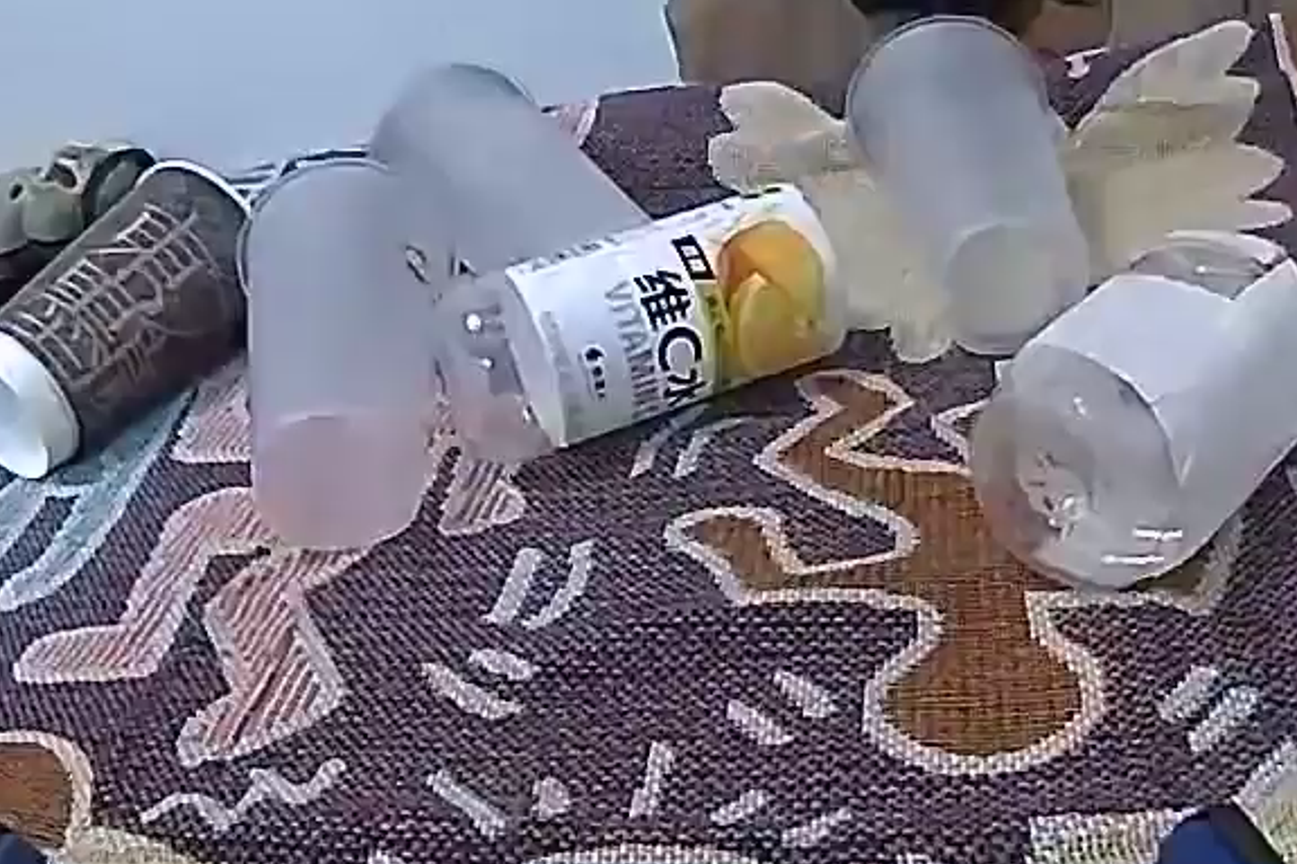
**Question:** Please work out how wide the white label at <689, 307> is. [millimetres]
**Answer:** 61 millimetres

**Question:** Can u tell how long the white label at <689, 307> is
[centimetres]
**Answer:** 10.9 centimetres

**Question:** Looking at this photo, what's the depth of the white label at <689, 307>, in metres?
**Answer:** 0.445 metres

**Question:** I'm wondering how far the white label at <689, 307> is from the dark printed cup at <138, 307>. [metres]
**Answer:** 0.234 metres

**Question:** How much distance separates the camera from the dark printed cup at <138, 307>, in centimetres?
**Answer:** 53.9 centimetres

